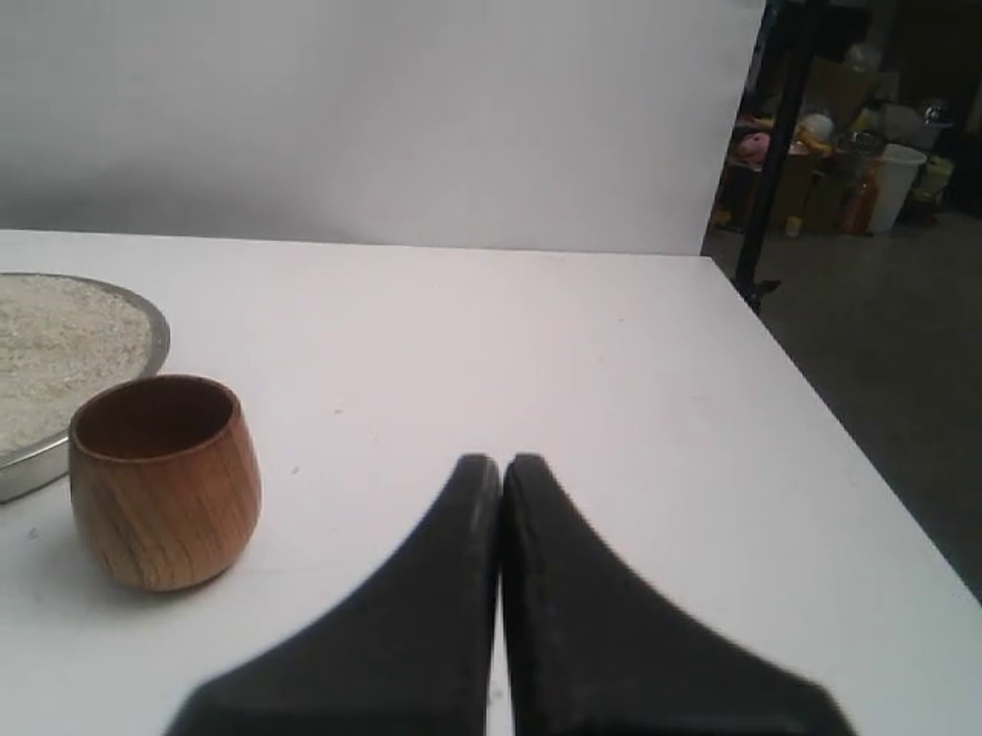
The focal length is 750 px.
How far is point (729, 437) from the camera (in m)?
0.477
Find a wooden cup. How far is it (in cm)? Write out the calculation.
Pixel: (158, 509)
Endpoints: (143, 378), (185, 586)
Size in the image = √((185 − 143)² + (586 − 378)²) = 212 px
True size ≈ 9.3 cm
Depth = focal length × true size / size in the image = 750 × 9.3 / 212 = 32.9 cm
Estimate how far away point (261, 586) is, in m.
0.346
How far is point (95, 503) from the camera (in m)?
0.304
